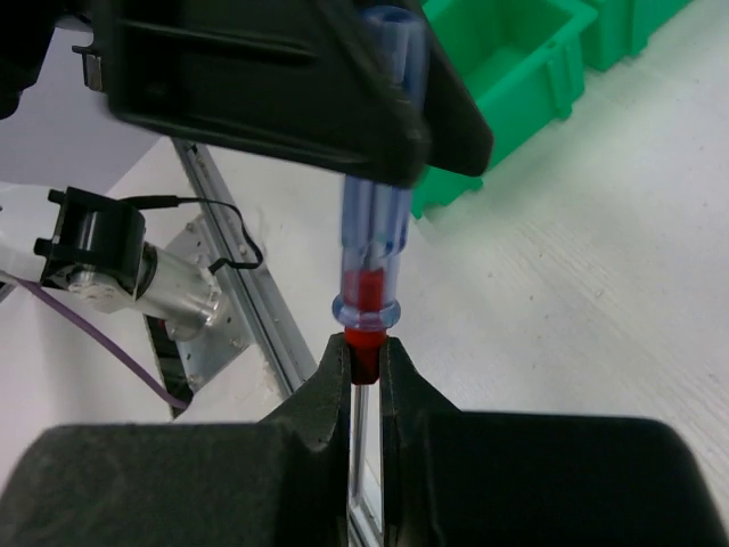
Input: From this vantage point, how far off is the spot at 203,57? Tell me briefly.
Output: Close to 0.108 m.
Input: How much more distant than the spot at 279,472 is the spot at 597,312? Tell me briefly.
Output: Approximately 0.263 m.
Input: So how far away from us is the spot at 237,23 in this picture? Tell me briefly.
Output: It's 0.104 m away.
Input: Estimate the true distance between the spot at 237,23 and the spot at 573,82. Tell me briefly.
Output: Approximately 0.304 m.
